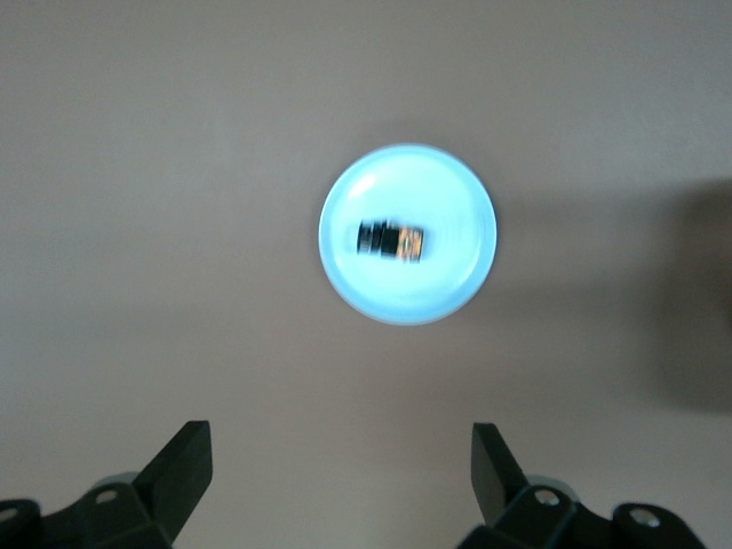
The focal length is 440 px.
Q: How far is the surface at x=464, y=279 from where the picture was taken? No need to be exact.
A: Around 48 cm
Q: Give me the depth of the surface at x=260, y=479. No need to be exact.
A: Around 56 cm
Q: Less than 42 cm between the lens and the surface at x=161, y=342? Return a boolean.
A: False
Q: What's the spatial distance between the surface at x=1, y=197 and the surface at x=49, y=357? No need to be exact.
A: Around 20 cm
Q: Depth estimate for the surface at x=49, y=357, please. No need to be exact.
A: Around 55 cm
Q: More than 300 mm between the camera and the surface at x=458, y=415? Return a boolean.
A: True
